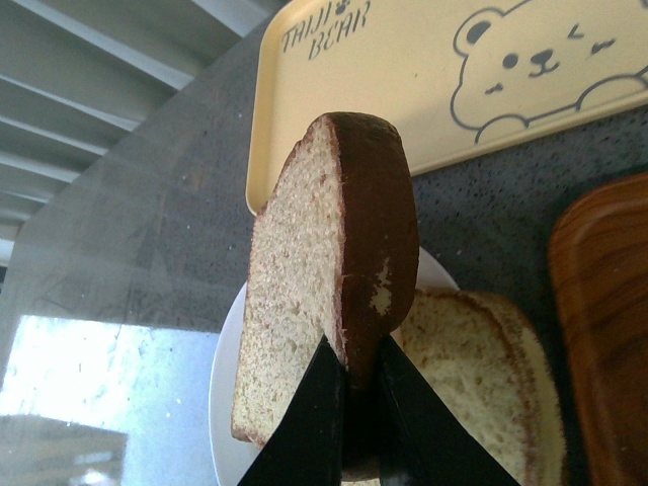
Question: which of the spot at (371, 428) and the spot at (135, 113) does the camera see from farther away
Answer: The spot at (135, 113) is deeper.

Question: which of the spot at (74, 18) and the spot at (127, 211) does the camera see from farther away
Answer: The spot at (127, 211) is deeper.

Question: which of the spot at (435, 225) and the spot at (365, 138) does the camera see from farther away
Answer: The spot at (435, 225) is deeper.

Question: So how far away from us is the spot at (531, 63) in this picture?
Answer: Its depth is about 22 cm.

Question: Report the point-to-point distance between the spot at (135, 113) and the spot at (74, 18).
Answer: It's about 17 cm.

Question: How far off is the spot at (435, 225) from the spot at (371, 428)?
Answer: That's roughly 17 cm.

